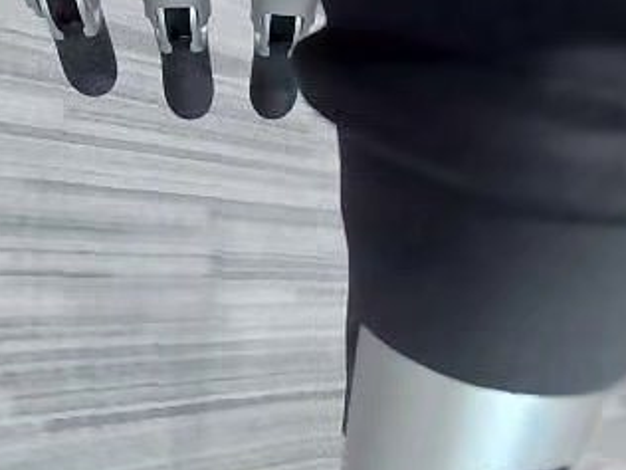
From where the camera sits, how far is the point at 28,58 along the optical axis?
572 mm

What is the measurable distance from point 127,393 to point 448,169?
60.4 cm

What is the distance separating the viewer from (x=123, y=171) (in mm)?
624

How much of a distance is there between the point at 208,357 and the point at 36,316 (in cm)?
19.0

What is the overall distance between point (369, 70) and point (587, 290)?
3.5cm

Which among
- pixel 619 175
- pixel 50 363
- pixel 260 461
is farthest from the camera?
pixel 260 461

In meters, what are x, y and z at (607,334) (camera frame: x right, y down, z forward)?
(0.035, 0.012, 0.073)

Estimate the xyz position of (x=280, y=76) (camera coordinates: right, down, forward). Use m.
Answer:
(-0.009, -0.043, 0.158)

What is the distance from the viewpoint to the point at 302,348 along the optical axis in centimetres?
75.2

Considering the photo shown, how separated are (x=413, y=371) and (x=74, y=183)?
0.579 m

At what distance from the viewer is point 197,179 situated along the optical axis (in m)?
0.679

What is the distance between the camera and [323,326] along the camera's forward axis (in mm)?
777

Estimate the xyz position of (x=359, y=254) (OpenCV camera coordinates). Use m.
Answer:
(0.006, 0.003, 0.079)

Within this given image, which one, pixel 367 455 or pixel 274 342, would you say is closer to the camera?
pixel 367 455

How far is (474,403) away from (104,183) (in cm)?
59.1

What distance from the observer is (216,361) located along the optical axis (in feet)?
2.216

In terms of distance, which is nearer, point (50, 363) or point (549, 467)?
point (549, 467)

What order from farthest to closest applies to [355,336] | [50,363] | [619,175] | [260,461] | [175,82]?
[260,461]
[50,363]
[175,82]
[355,336]
[619,175]

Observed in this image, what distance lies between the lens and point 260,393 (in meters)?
0.708

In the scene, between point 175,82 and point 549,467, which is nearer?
point 549,467

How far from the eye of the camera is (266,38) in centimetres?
14.5

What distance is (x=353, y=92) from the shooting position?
2.65 inches

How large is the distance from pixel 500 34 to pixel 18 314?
577mm
